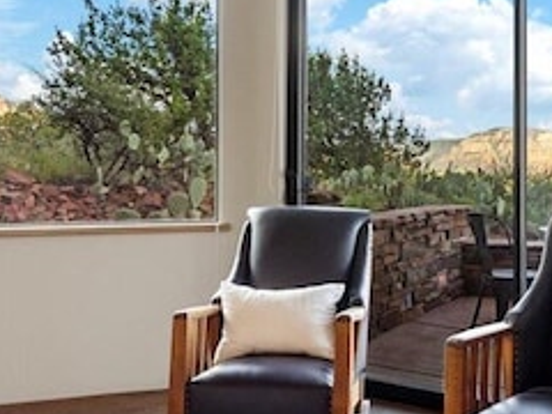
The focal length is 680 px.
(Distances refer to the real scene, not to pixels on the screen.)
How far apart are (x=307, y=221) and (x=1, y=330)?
1616 mm

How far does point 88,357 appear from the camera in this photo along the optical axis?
3.61m

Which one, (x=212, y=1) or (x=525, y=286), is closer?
(x=525, y=286)

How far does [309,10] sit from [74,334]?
2.00 metres

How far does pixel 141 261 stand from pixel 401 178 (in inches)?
54.0

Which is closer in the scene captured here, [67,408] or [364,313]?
[364,313]

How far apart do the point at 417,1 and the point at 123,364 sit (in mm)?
2304

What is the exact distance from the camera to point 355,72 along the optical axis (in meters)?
3.42

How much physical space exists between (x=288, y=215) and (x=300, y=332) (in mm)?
576

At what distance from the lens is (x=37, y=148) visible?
3.67 meters

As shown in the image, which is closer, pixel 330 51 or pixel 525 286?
pixel 525 286

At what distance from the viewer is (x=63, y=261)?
11.8 feet

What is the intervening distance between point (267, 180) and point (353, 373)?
1500 millimetres

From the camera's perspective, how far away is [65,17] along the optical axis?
143 inches

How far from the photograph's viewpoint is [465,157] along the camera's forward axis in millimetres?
3040

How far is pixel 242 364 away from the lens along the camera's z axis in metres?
2.44

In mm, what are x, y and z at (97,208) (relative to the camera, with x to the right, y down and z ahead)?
(-871, -3, 3724)

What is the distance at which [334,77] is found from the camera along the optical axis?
3507 mm

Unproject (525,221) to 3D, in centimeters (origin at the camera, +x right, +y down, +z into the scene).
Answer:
(109, 7, 284)

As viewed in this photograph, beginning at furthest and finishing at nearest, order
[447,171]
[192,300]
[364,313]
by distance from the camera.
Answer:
[192,300] → [447,171] → [364,313]

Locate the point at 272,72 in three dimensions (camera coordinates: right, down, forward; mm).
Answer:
(2, -705, 3600)

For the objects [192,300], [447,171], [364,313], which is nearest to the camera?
[364,313]

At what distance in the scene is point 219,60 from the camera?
3669mm
